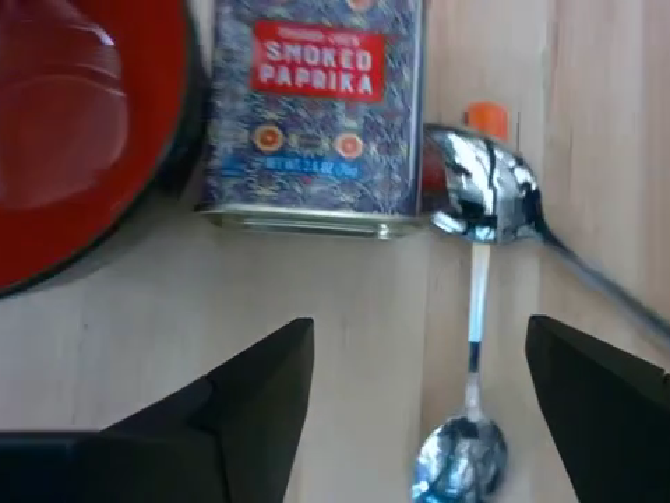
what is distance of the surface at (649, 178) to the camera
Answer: 18.0cm, roughly.
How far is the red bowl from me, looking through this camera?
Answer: About 13.7cm from the camera.
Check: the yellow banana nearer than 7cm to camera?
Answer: This image doesn't seem to have a yellow banana in it.
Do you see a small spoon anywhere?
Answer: yes
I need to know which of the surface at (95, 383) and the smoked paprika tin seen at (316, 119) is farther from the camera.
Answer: The surface at (95, 383), I'd say.
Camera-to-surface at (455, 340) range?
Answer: Around 17.2cm.
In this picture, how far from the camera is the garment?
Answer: The camera can't see the garment from here.
